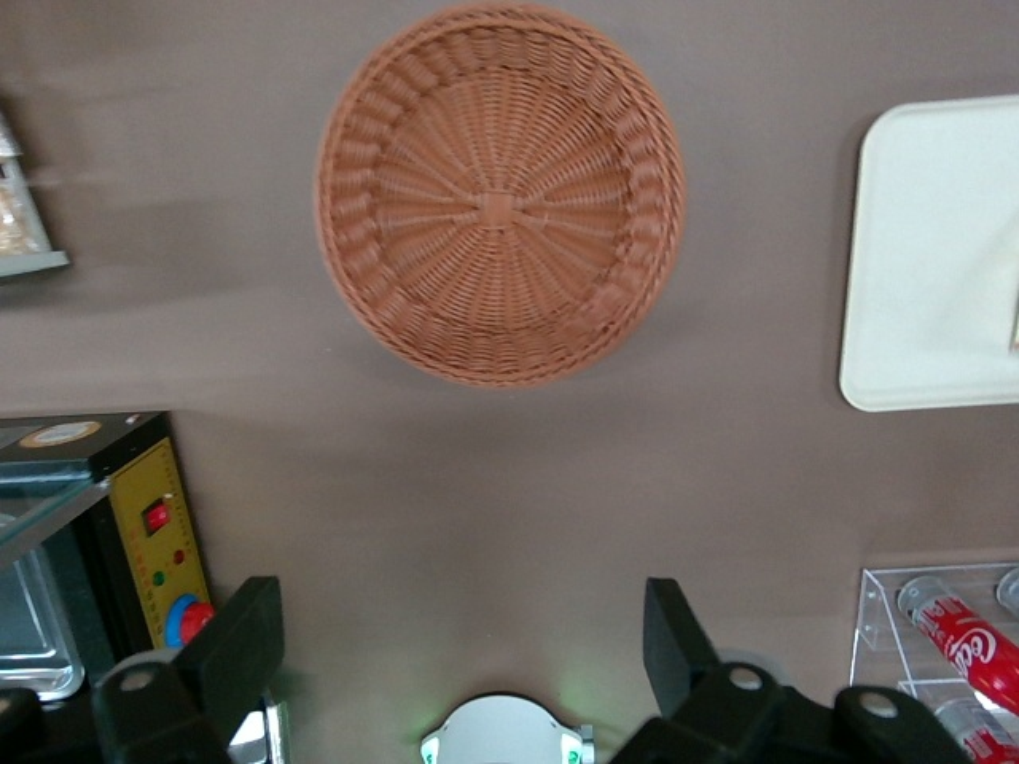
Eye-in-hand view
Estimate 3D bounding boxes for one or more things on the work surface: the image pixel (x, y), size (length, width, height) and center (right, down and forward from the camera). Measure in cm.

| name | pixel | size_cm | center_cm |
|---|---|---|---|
| round wicker basket | [500, 191] | [28.2, 28.1, 5.7] | [-0.8, -14.4, 51.6] |

